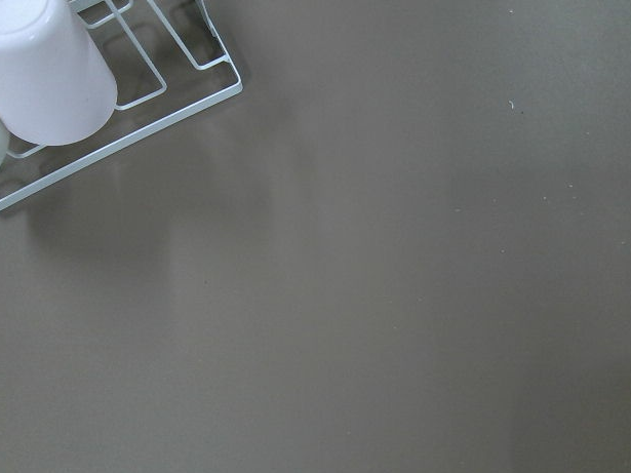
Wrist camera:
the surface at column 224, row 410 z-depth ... 0.37 m
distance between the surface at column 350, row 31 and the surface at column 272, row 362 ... 0.29 m
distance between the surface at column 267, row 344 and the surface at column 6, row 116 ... 0.23 m
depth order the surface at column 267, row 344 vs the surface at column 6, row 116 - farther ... the surface at column 267, row 344
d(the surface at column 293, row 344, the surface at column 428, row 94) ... 0.24 m
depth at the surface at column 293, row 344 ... 0.38 m
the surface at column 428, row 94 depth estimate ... 0.41 m
